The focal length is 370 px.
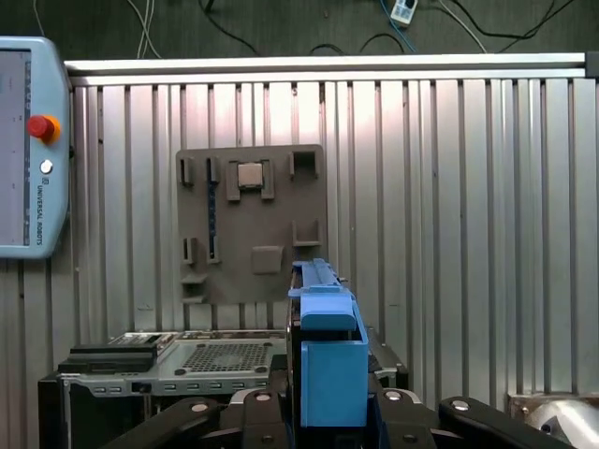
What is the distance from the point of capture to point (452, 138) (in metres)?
0.533

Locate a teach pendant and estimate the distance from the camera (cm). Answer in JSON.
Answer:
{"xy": [28, 150], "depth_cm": 49.4}

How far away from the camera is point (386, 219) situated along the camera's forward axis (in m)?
0.532

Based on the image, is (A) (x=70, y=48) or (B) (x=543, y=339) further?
(A) (x=70, y=48)

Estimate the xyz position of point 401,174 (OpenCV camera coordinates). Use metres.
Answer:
(0.149, -0.078, 0.532)

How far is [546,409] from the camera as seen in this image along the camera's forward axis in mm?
513

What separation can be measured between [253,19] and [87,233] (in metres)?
1.151

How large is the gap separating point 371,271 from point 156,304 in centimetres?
31.0

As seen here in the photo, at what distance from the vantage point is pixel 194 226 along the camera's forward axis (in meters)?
0.524

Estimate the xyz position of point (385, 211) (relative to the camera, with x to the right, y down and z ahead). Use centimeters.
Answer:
(12.6, -2.4, 53.2)

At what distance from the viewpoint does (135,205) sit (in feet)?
1.740

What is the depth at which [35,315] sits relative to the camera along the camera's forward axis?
0.530 metres

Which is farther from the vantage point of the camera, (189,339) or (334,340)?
(189,339)

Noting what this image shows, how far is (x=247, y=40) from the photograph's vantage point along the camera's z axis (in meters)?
1.365

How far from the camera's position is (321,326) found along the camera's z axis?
0.385ft

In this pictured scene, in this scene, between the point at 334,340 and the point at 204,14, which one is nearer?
the point at 334,340

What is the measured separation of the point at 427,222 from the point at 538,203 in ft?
0.541

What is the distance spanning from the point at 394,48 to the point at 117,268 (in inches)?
49.98
